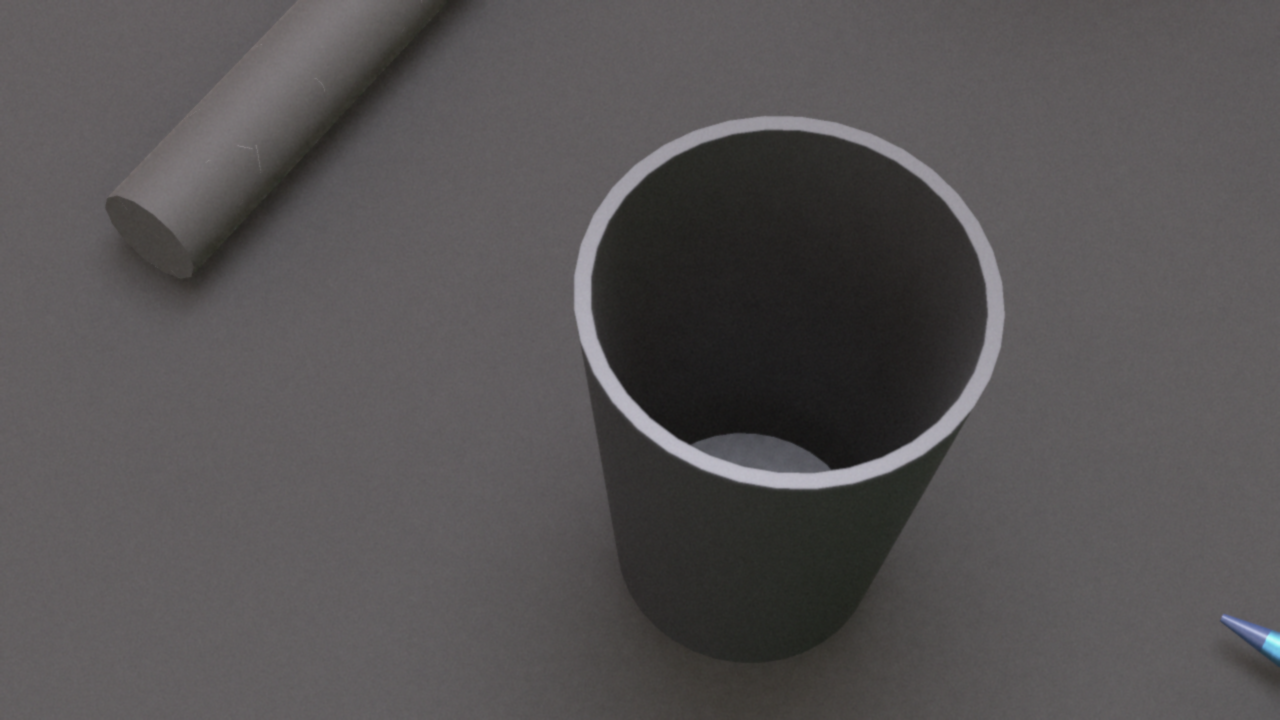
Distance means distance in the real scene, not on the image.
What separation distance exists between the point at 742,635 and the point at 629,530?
0.120 ft

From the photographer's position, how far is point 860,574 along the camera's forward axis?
58.0cm

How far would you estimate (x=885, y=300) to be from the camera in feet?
1.907

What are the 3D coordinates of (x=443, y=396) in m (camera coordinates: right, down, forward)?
(-0.043, 0.008, 0.642)

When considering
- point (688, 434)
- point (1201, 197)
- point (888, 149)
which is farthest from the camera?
point (1201, 197)

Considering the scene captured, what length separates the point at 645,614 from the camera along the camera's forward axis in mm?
618

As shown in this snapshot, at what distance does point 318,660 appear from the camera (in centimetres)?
61.0

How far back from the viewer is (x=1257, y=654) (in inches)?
24.43

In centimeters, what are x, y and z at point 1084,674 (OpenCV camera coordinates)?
(9.3, 6.6, 61.6)

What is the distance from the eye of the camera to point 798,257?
0.585 m

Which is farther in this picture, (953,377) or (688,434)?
(688,434)

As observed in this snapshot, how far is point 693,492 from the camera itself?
53.1 centimetres

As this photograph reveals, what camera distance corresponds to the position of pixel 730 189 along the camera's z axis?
0.567 metres

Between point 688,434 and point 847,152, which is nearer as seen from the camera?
point 847,152

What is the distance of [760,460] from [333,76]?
0.129m

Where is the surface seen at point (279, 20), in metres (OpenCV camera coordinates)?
(-0.082, -0.077, 0.665)

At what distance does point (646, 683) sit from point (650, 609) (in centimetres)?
1.5

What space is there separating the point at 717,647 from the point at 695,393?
0.054 meters

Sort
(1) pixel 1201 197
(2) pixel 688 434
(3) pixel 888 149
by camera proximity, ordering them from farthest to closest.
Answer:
1. (1) pixel 1201 197
2. (2) pixel 688 434
3. (3) pixel 888 149

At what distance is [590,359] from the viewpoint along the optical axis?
20.78 inches

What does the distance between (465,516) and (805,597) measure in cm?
8.8

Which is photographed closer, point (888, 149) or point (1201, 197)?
point (888, 149)

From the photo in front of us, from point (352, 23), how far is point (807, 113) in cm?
10.8
